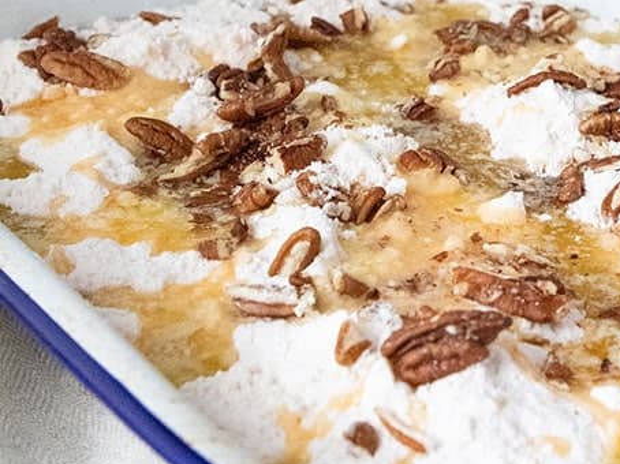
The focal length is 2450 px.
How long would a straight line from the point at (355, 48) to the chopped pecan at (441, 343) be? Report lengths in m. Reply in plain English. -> Approximately 0.241 m.
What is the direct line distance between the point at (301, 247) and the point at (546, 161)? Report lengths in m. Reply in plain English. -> That's roughly 0.101 m.
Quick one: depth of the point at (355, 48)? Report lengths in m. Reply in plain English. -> It's roughly 0.754 m from the lens.
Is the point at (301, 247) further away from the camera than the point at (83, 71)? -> No
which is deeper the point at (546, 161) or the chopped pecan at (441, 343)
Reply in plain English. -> I think the point at (546, 161).
